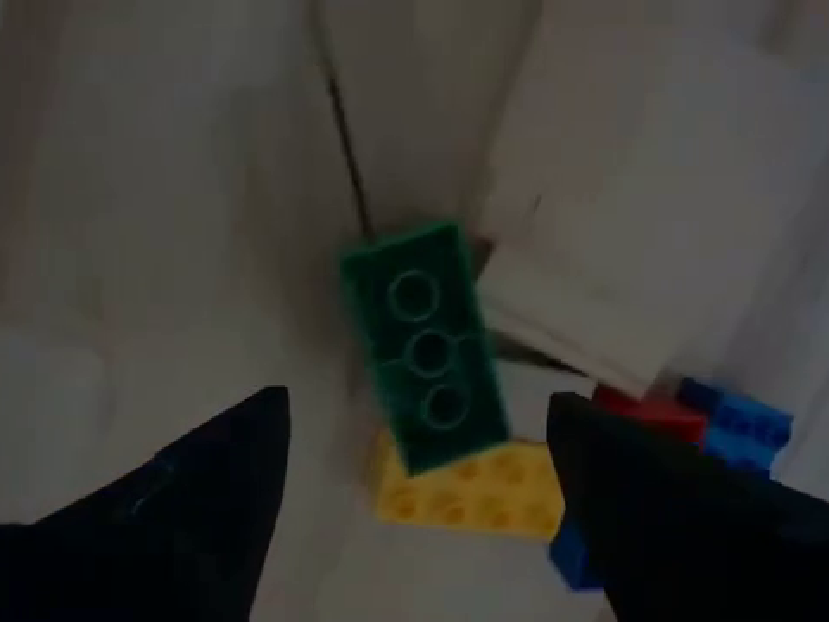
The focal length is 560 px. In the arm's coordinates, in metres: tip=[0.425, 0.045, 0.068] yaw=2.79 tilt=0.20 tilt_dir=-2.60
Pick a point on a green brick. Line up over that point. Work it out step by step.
Green brick: pixel (423, 346)
Going straight down, the gripper lands at: (394, 355)
Gap right in the image ≈ 0.008 m
Gap up in the image ≈ 0.002 m
Image right, in the arm's axes = (cos(yaw), sin(yaw)) = (cos(2.79), sin(2.79)) = (-0.939, 0.344)
Image up, in the arm's axes = (-sin(yaw), cos(yaw)) = (-0.344, -0.939)
Move = gap right × image right + gap up × image up = 0.008 × (-0.939, 0.344) + 0.002 × (-0.344, -0.939) = (-0.008, 0.001) m
Goal = tip + move = (0.425, 0.045) + (-0.008, 0.001) = (0.417, 0.046) m
Distance to move = √((-0.008)² + 0.001²) = 0.008 m
Lined up to begin with (within 0.02 m)? 0.008 < 0.02, so yes
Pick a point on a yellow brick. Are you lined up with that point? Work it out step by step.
Yellow brick: pixel (480, 489)
Going straight down, the gripper lands at: (394, 355)
Gap right in the image ≈ 0.032 m
Gap up in the image ≈ -0.051 m
Image right, in the arm's axes = (cos(yaw), sin(yaw)) = (cos(2.79), sin(2.79)) = (-0.939, 0.344)
Image up, in the arm's axes = (-sin(yaw), cos(yaw)) = (-0.344, -0.939)
Move = gap right × image right + gap up × image up = 0.032 × (-0.939, 0.344) + (-0.051) × (-0.344, -0.939) = (-0.013, 0.059) m
Goal = tip + move = (0.425, 0.045) + (-0.013, 0.059) = (0.412, 0.104) m
Distance to move = √((-0.013)² + 0.059²) = 0.060 m
Lined up (within 0.02 m)? 0.060 ≥ 0.02, so no
